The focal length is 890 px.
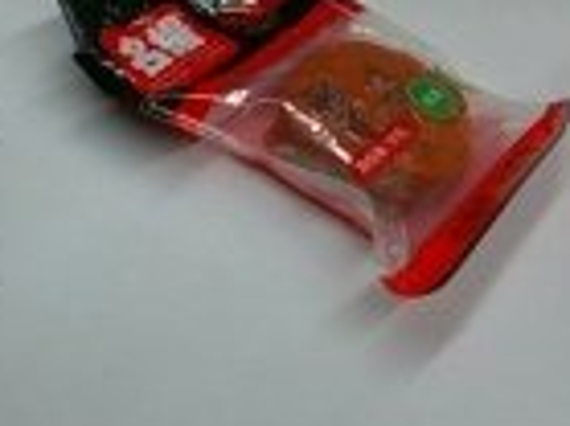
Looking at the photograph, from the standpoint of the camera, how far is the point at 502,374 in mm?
241

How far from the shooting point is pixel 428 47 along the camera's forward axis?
1.070 ft

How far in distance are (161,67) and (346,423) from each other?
12.5cm

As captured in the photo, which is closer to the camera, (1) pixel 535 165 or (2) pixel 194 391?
(2) pixel 194 391

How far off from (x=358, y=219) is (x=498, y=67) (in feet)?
0.362

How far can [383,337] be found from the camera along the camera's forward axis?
24.1 centimetres

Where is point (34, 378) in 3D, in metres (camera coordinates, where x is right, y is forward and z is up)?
(-0.060, 0.211, -0.040)

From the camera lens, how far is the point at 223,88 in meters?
0.273

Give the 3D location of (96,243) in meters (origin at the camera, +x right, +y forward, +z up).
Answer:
(-0.052, 0.241, -0.008)

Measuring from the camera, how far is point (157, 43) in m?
0.284

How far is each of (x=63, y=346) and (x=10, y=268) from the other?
2.8 cm

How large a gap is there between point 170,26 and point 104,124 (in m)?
0.044

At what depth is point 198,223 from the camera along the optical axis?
0.254 m

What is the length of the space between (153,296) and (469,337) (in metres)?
0.087

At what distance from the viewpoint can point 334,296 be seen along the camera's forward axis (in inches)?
9.70

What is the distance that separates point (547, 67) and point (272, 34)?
11.0 cm

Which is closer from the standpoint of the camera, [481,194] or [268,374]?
[268,374]

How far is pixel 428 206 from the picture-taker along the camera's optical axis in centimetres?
25.5

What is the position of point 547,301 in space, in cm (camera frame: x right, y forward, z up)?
(7.6, 26.2, -2.5)

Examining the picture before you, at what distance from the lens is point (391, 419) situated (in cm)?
22.5
